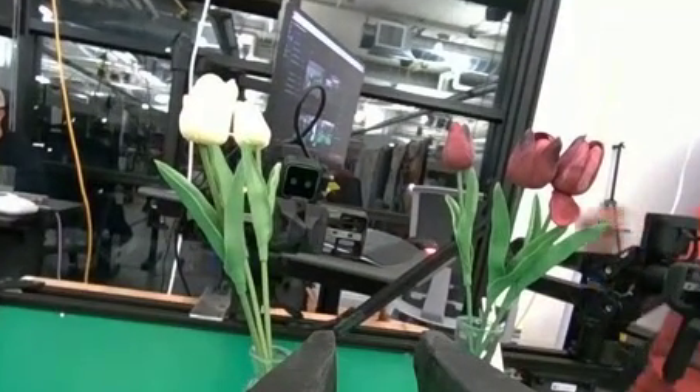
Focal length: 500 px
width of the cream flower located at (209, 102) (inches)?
That'd be about 1.2 in.

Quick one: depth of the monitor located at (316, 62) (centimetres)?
The depth is 131.7 cm.

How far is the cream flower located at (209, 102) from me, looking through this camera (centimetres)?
It's 31.7 cm away.

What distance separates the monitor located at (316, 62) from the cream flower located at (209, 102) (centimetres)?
Roughly 109.2 cm.

